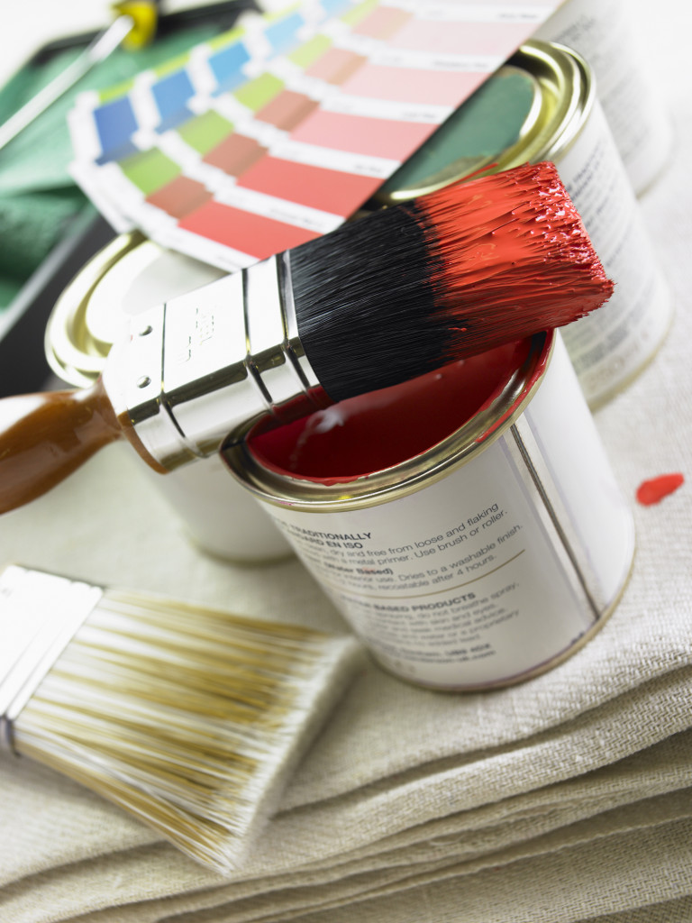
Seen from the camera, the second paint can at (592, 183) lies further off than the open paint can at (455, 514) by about 5 cm.
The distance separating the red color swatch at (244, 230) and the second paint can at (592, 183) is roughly 10 cm.
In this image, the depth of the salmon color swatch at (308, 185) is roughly 39 cm.
